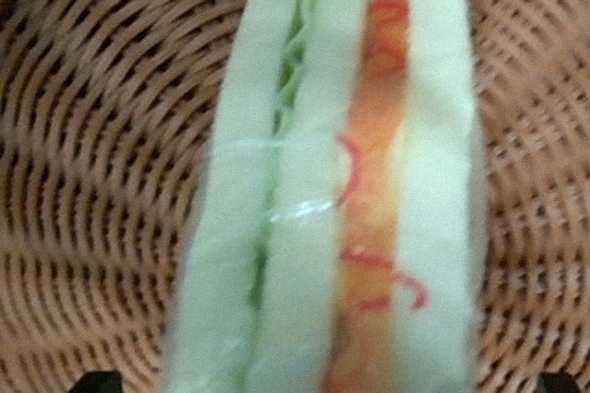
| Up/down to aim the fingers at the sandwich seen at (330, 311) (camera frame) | up |
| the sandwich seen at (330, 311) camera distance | 0.12 metres |
